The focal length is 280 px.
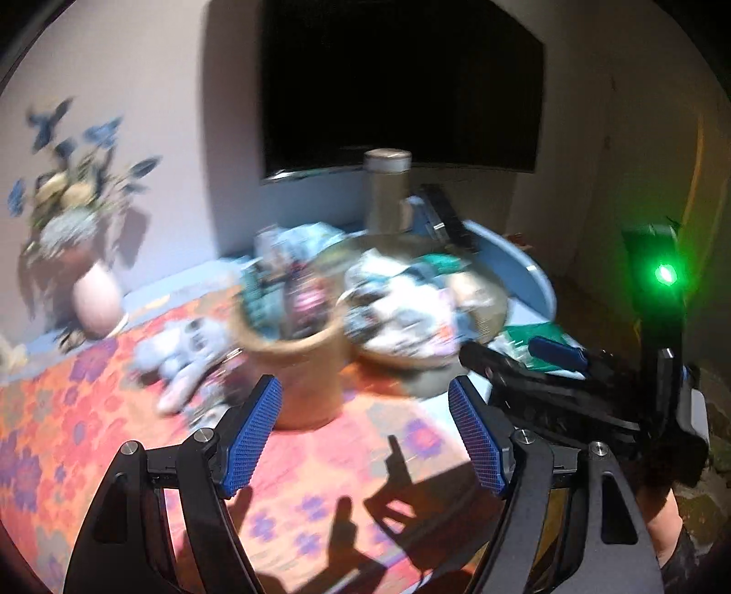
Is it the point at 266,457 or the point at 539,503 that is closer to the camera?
the point at 539,503

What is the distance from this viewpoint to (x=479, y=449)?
0.080m

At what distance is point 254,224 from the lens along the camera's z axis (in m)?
0.531

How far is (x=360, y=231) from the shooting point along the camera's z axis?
0.638m

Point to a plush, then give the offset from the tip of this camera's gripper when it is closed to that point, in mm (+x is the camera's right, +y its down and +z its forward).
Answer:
[182,357], offset (-204, 24, 137)

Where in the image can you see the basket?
(301, 379)

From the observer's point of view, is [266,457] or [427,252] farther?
[427,252]

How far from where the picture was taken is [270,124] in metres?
0.347

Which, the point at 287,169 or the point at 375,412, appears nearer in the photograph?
the point at 375,412

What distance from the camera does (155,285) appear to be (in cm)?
44.6

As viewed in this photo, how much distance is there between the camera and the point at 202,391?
0.872 ft

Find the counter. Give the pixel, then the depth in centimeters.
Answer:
[525, 315], 41.8 centimeters

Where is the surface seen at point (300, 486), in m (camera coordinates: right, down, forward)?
(-0.055, 0.160, 0.207)

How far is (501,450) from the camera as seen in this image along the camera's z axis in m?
0.068

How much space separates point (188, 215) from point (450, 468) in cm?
56.5

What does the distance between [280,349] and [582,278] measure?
2.620 m

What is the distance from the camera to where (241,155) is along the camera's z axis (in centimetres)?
43.4

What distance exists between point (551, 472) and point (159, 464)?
11.6 centimetres

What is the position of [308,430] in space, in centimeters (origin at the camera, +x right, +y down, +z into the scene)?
(-5.3, 12.3, 25.2)

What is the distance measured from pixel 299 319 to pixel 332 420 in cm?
12.3
